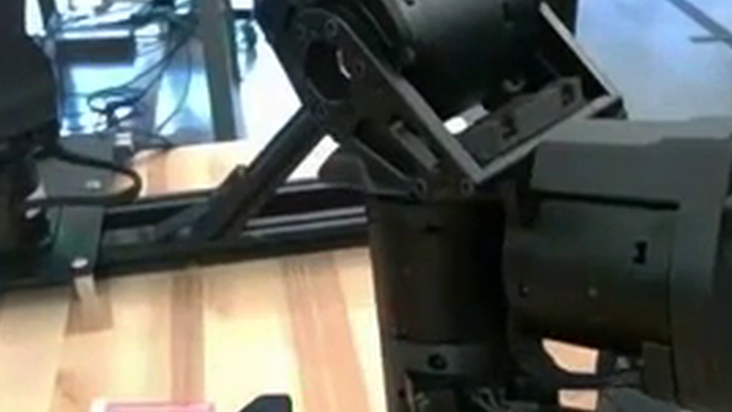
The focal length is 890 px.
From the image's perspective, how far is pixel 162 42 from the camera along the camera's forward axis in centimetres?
296.7

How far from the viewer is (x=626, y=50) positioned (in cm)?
329.3

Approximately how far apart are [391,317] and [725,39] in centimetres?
338.0

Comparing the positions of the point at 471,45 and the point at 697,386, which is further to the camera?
the point at 471,45

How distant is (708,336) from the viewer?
0.218 metres

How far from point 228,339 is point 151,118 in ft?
6.916

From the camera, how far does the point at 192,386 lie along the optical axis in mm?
502

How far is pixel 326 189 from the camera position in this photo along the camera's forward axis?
2.139ft

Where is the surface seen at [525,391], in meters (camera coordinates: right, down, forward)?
(0.052, 0.060, 0.283)

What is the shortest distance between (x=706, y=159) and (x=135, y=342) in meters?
0.399

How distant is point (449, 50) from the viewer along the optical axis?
25.4 cm

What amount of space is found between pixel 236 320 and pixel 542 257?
339 mm

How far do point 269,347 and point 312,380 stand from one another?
4.3 centimetres

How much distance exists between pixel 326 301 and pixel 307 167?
15.6 centimetres

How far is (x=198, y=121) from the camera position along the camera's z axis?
8.281 feet

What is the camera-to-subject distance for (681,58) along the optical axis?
320.2cm

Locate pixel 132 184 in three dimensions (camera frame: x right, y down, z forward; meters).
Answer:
(-0.178, -0.016, 0.677)

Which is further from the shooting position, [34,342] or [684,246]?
[34,342]

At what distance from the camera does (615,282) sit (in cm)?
23.0

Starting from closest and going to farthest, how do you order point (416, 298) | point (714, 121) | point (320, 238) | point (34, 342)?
1. point (714, 121)
2. point (416, 298)
3. point (34, 342)
4. point (320, 238)

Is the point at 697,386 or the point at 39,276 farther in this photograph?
the point at 39,276

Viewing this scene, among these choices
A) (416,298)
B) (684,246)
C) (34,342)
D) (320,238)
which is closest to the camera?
(684,246)

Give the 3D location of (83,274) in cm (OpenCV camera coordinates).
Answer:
(-18.4, 4.5, 57.3)
